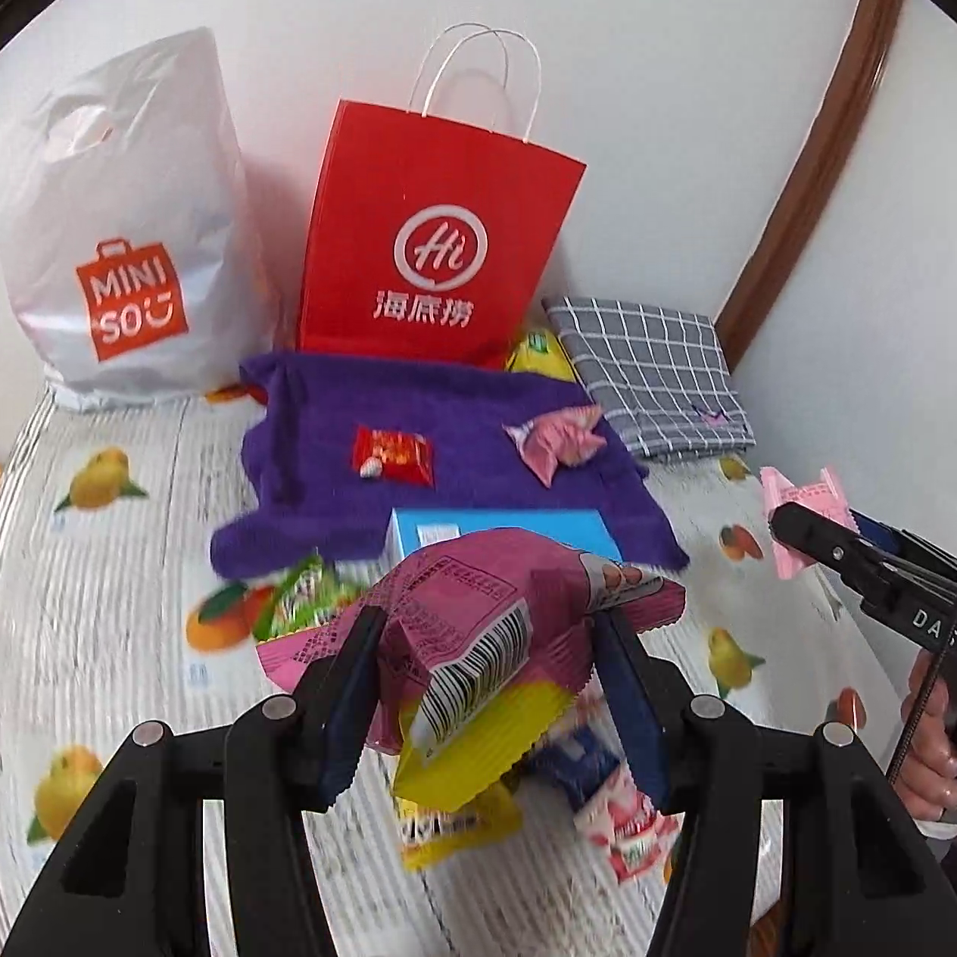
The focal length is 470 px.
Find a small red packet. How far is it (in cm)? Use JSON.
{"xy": [392, 456], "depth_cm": 35.9}
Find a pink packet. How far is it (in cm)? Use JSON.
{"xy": [561, 443], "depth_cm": 41.1}
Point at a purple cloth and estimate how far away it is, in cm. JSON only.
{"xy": [440, 458], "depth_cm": 41.0}
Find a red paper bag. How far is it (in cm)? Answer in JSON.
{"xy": [432, 254], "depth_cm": 37.1}
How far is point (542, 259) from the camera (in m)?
0.412
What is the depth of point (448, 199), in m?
0.334
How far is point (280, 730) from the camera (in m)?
0.064
